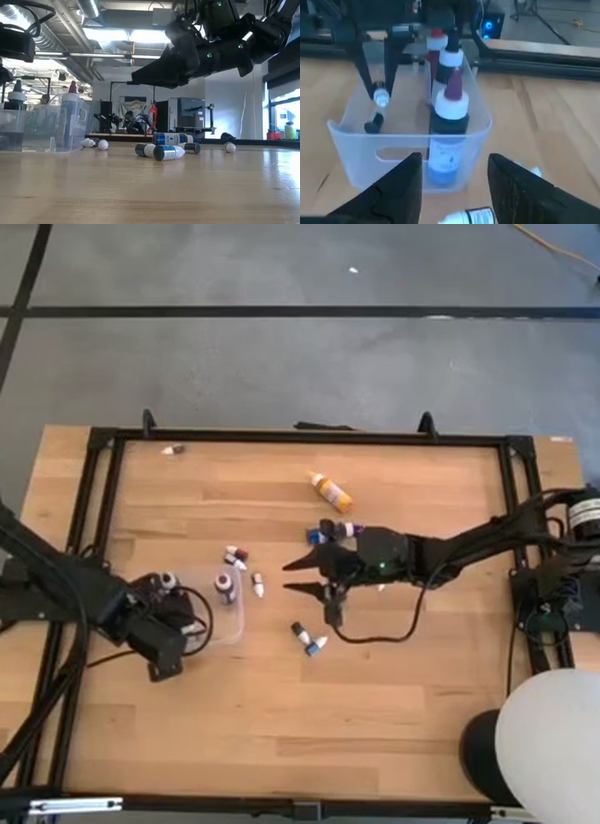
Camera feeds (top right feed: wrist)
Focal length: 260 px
How far does the cap @ (380,98) sit to either side of the jaws? Report lengths in millimetres. Answer: Left 75 mm.
How far must I push the gripper forward so the fingertips line up with the cap @ (380,98)? Report lengths in millimetres. Answer: 196 mm.
